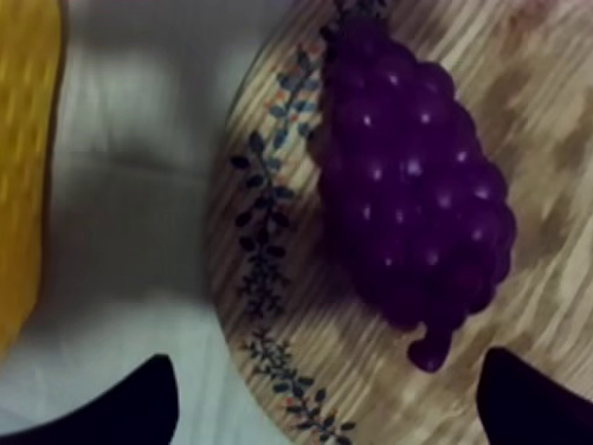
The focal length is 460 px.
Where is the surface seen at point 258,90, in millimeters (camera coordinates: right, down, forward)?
(-17, -57, 191)

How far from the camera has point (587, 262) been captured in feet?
0.65

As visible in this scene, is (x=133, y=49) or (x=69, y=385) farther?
(x=69, y=385)

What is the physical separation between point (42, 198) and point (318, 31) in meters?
0.16

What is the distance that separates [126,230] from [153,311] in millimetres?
46

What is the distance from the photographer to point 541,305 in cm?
20.4

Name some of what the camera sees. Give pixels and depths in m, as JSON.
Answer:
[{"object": "board", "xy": [585, 178], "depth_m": 0.187}]

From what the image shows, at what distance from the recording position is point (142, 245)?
0.726ft

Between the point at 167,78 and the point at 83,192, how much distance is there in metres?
0.07

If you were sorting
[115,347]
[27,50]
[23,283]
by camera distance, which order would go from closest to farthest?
[27,50], [23,283], [115,347]

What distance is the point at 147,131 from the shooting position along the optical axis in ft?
0.68

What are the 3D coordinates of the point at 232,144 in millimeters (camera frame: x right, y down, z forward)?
(-28, -34, 198)

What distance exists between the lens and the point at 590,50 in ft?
0.56

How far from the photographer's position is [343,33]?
181 mm

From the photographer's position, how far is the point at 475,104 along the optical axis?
183 mm

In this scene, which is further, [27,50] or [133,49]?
[133,49]

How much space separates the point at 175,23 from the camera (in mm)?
191

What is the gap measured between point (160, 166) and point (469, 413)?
200mm
